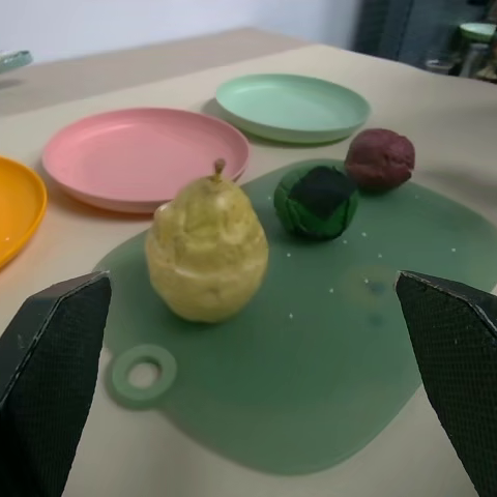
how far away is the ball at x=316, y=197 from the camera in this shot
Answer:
approx. 281mm
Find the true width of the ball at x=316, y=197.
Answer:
approx. 59mm
